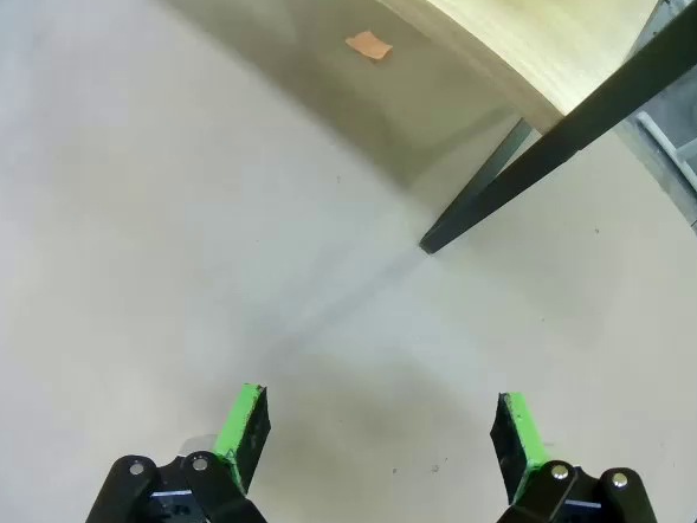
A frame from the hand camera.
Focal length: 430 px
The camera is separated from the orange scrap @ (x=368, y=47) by 0.29 meters.
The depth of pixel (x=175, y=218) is 0.26 meters.
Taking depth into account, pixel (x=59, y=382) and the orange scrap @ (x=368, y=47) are 0.32 meters apart.
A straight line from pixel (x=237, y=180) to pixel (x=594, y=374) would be 0.28 meters long.
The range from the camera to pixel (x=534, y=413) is 0.26 meters.
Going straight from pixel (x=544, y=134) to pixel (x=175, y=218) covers 0.22 meters.
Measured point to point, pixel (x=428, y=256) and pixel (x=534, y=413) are 0.13 meters apart.
